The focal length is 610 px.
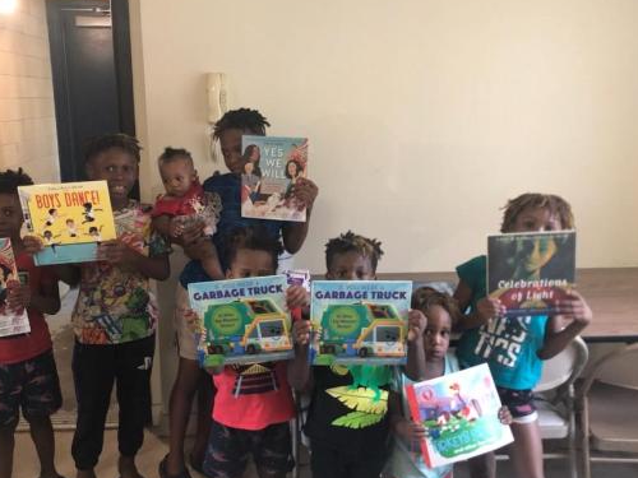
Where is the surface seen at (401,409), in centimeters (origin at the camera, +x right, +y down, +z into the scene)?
(25, 53, 188)

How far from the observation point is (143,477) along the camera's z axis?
8.24 feet

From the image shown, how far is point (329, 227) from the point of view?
281 centimetres

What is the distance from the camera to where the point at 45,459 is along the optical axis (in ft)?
7.80

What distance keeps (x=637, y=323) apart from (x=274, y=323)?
1417 millimetres

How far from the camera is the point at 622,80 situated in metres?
2.79

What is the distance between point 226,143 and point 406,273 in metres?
1.10

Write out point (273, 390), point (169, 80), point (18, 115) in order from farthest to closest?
point (18, 115) → point (169, 80) → point (273, 390)

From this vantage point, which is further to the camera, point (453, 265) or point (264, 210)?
point (453, 265)

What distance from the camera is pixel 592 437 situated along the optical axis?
212 centimetres

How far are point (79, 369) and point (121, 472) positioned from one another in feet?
1.69

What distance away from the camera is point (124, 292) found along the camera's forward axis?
213 cm

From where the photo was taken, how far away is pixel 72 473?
255 cm

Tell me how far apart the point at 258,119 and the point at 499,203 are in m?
1.25

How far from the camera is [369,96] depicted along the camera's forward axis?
106 inches

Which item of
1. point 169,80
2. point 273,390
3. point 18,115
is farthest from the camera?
point 18,115

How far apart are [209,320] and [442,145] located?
1.52 meters

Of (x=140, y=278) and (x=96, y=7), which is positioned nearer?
(x=140, y=278)

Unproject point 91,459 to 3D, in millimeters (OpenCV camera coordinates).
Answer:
(-845, 819, 2234)

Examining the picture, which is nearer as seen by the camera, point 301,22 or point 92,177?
point 92,177

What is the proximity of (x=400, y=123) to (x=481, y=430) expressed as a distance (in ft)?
4.75

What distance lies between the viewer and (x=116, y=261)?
6.61 ft

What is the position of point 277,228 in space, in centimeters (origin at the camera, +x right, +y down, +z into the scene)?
(-16, -4, 231)
